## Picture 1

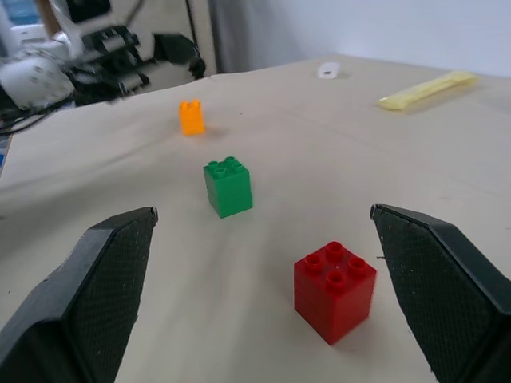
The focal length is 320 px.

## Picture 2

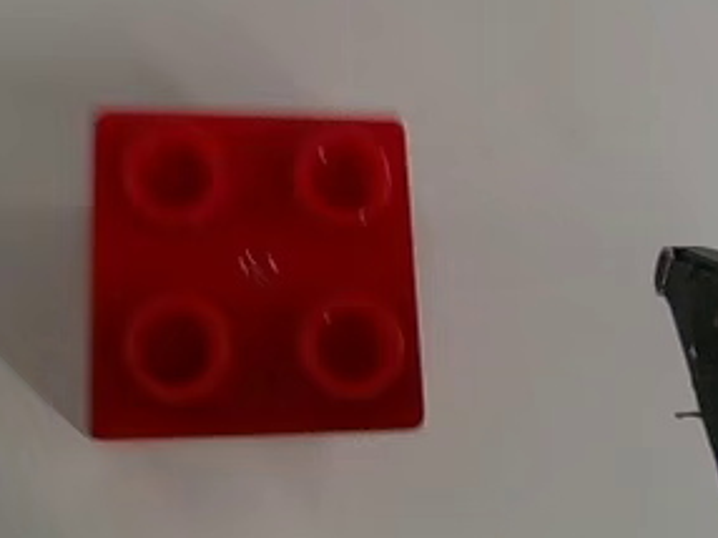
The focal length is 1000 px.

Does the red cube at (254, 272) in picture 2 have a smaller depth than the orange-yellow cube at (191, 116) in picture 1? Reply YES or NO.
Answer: YES.
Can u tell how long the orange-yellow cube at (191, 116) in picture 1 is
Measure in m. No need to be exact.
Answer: Approx. 0.05 metres.
